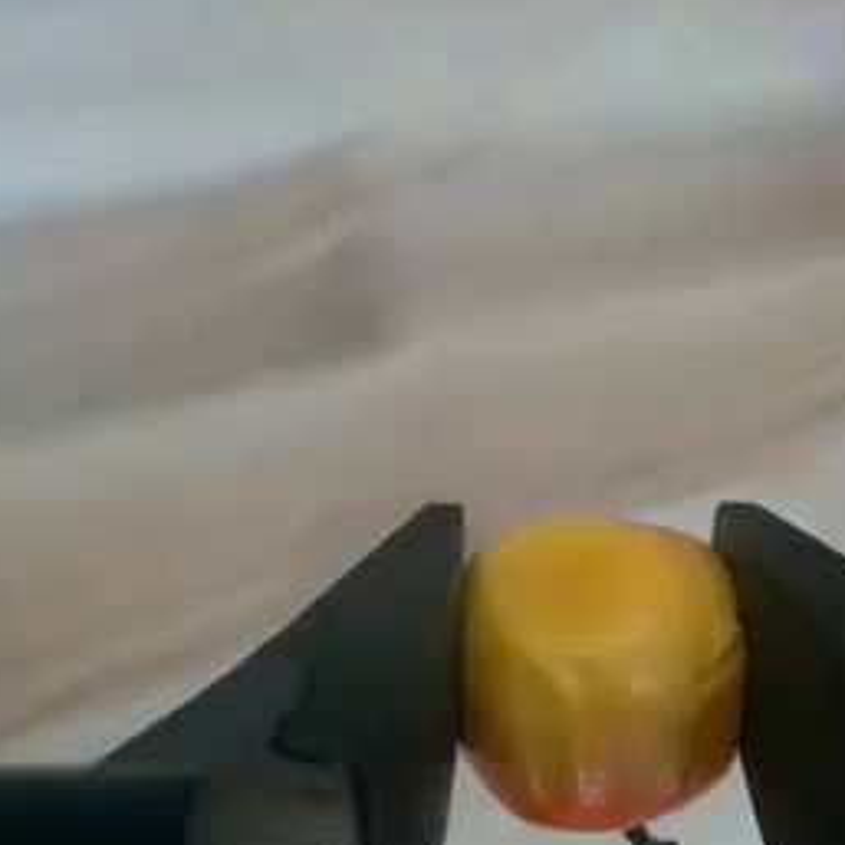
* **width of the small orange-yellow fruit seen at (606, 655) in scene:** 0.024m
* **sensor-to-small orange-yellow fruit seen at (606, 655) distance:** 0.088m
